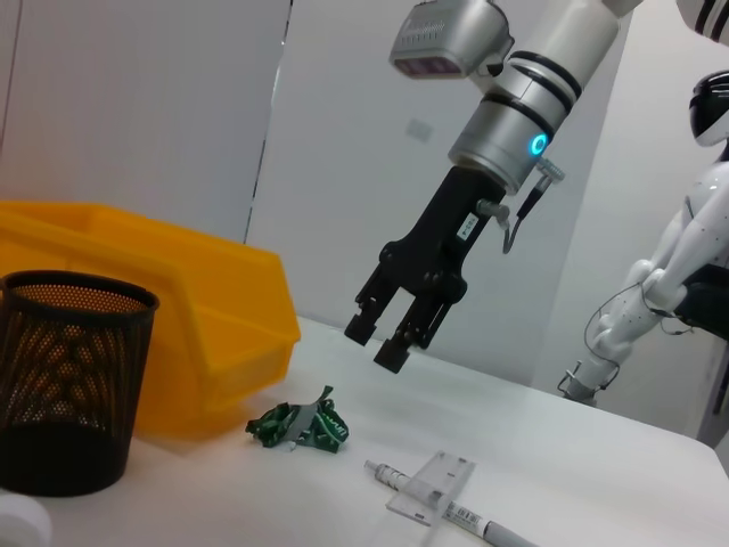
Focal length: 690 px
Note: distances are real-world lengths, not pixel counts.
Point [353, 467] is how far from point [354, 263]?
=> Around 0.417 metres.
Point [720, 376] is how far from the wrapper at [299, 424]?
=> Around 2.016 metres.
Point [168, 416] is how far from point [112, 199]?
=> Around 0.282 metres.
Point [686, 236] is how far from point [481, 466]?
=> Around 1.569 metres.
